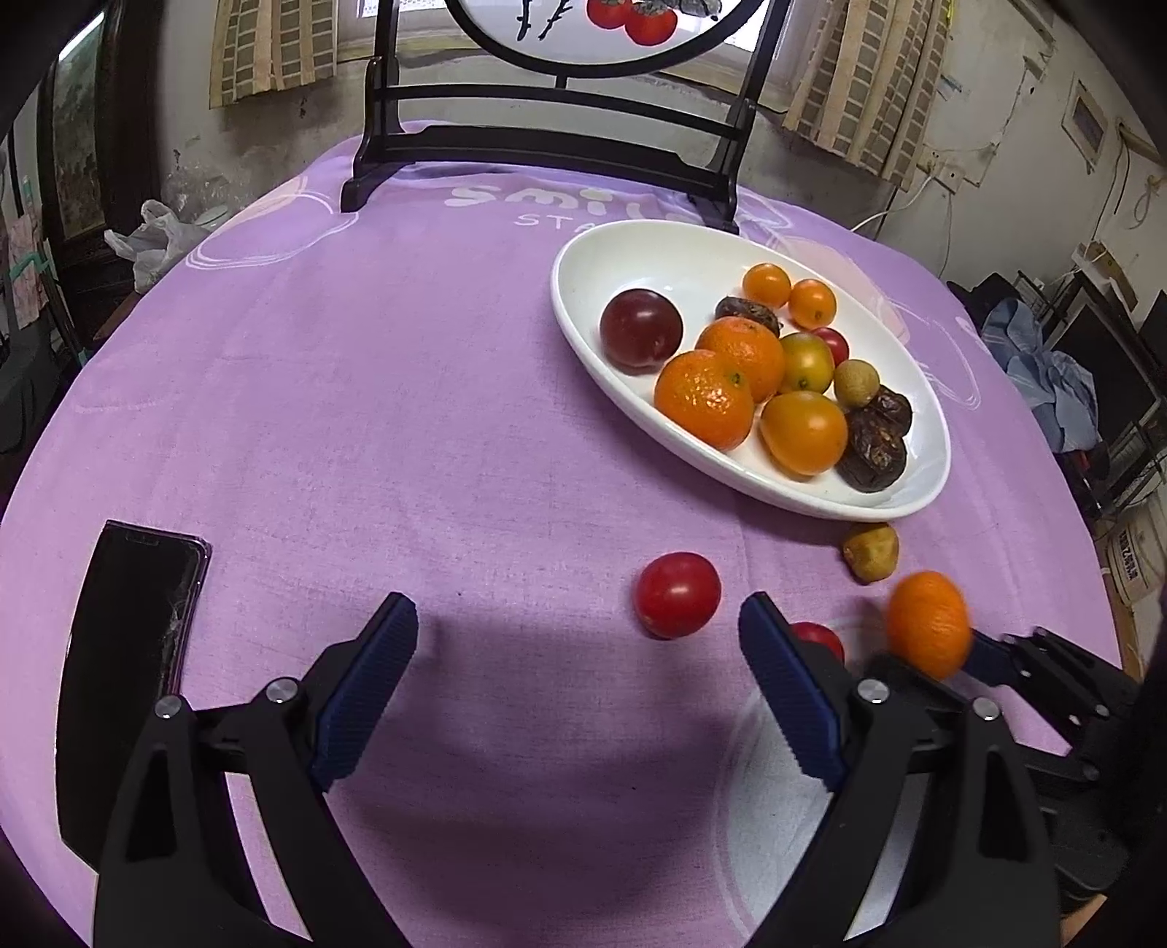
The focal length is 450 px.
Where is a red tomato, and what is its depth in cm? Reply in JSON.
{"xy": [678, 587], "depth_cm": 13.7}
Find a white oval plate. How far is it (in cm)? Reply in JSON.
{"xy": [694, 265], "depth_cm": 28.9}
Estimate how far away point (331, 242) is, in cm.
26.0
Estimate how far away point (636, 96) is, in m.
0.704
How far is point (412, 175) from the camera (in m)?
0.364
